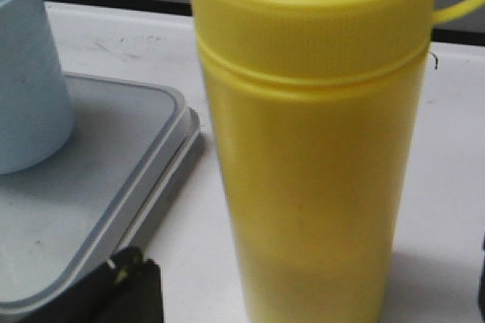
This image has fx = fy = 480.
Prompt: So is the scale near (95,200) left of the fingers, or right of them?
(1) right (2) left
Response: 2

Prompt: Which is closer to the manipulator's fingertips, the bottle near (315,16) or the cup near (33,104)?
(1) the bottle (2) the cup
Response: 1

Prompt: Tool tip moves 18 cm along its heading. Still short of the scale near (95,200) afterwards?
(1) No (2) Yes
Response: 1

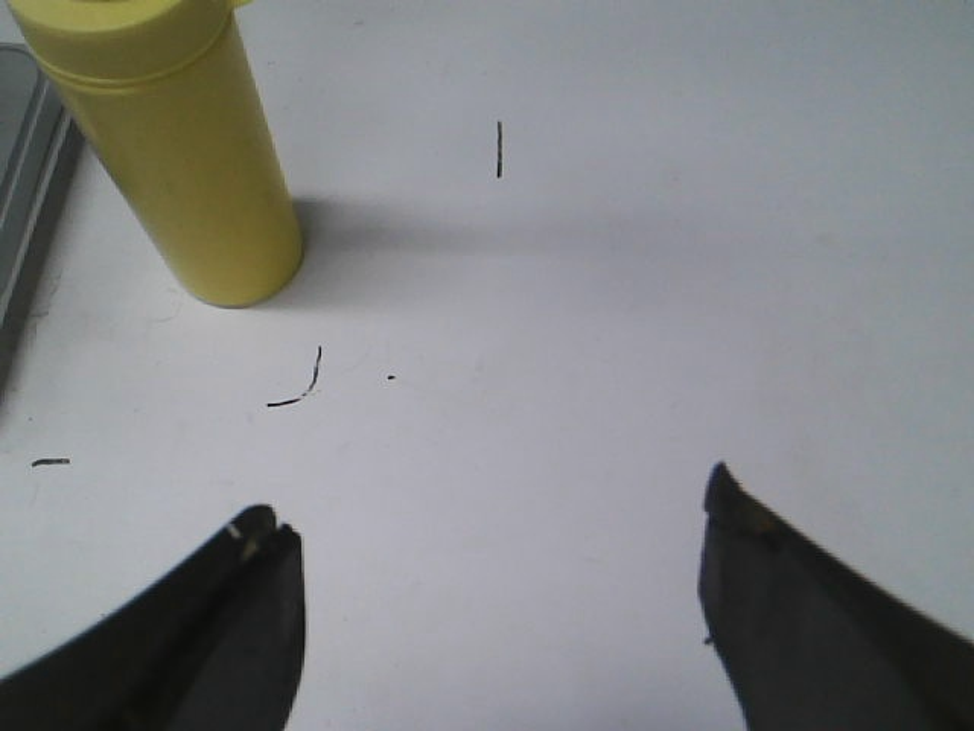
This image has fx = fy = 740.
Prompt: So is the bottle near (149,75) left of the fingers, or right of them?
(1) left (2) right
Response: 1

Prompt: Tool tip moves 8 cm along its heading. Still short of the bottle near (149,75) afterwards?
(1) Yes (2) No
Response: 1

